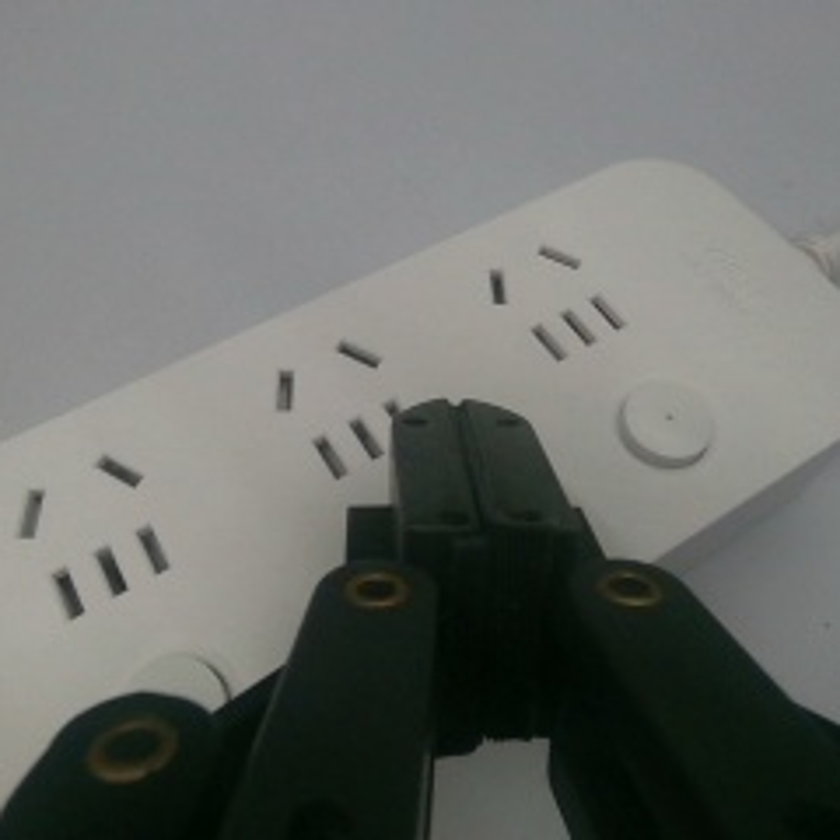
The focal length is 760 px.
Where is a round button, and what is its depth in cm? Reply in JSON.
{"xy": [666, 428], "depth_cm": 11.8}
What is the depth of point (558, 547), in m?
0.075
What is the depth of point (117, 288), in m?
0.173
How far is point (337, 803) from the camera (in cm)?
4.9
